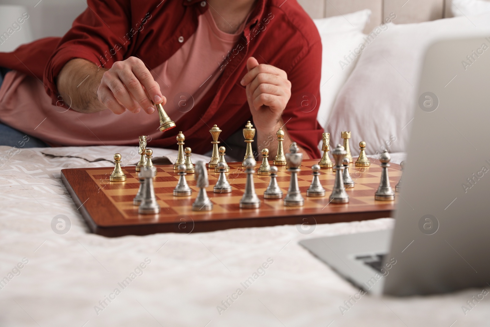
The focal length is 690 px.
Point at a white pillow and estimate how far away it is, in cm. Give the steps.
Position in the image: (335, 49)
Edge pixels: (320, 124), (347, 14)
Apparent span = sqrt((347 - 320)**2 + (124 - 14)**2) = 113 px
Real span ~ 28.8 cm
Distance = focal length * real span / apparent span = 690 * 28.8 / 113 = 175.9 cm
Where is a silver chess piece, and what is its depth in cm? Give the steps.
Position in the image: (293, 182)
Edge pixels: (294, 142), (294, 205)
Apparent span = 205 - 142 = 63 px
Real span ~ 7.8 cm
Distance = focal length * real span / apparent span = 690 * 7.8 / 63 = 85.4 cm
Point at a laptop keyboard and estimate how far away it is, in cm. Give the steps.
Position in the image: (373, 260)
Edge pixels: (356, 258), (382, 262)
Apparent span = sqrt((382 - 356)**2 + (262 - 258)**2) = 26 px
Real span ~ 2.7 cm
Distance = focal length * real span / apparent span = 690 * 2.7 / 26 = 71.7 cm
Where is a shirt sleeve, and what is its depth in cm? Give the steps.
Position in the image: (306, 101)
Edge pixels: (310, 156), (312, 44)
Apparent span = sqrt((312 - 310)**2 + (156 - 44)**2) = 112 px
Real span ~ 24.3 cm
Distance = focal length * real span / apparent span = 690 * 24.3 / 112 = 149.7 cm
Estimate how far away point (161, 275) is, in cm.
67.1
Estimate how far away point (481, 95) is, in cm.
63.5
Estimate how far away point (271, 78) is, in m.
1.203
